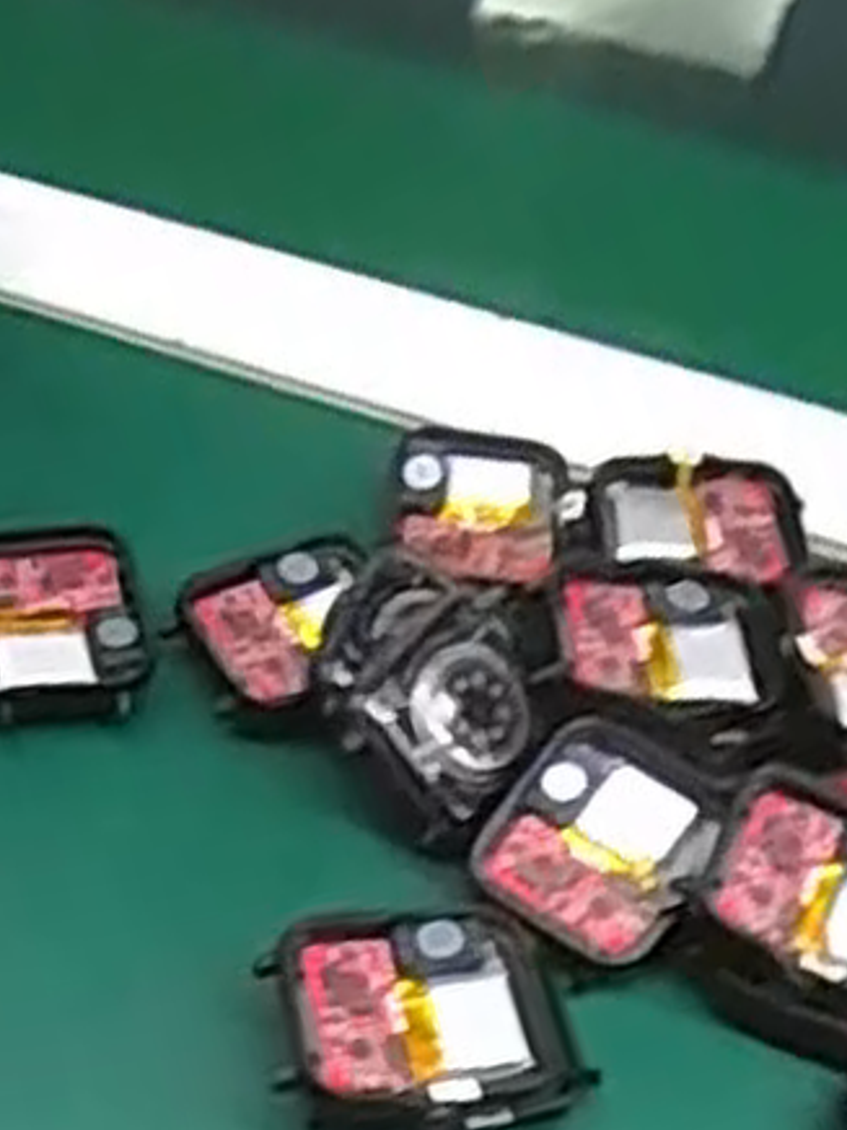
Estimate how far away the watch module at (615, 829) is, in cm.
34.6
